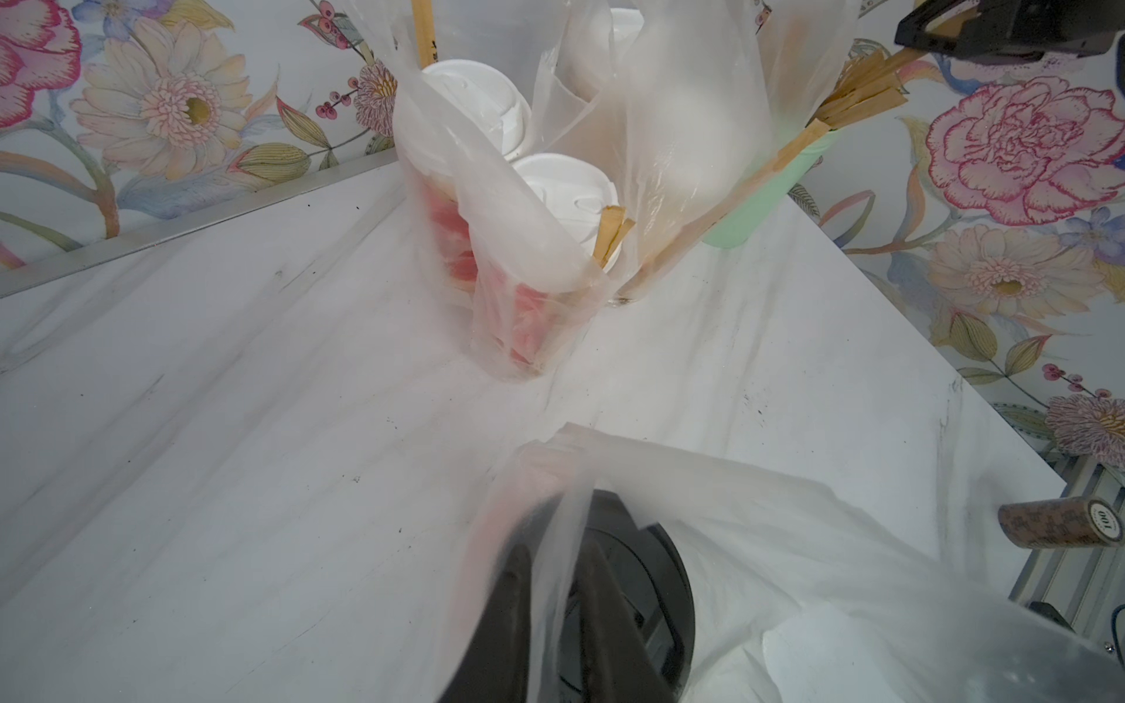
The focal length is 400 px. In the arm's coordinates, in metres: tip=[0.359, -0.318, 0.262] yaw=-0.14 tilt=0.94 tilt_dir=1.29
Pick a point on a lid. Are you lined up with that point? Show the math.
Lid: at (470, 84)
Where the gripper would land if lowered straight down: (500, 557)
Offset right in the picture ~ -0.044 m
Offset up in the picture ~ 0.250 m
Picture right, in the arm's axes = (cos(yaw), sin(yaw)) = (cos(-0.14), sin(-0.14)) = (0.990, -0.140)
Picture up, in the arm's axes = (-sin(yaw), cos(yaw)) = (0.140, 0.990)
Move = offset right * picture right + offset up * picture up = -0.044 * (0.990, -0.140) + 0.250 * (0.140, 0.990) = (-0.009, 0.254) m
Goal = tip + move = (0.359, -0.318) + (-0.009, 0.254) = (0.350, -0.064) m
Distance to move = sqrt((-0.009)**2 + 0.254**2) = 0.254 m
Lined up (within 0.02 m)? 0.254 >= 0.02, so no
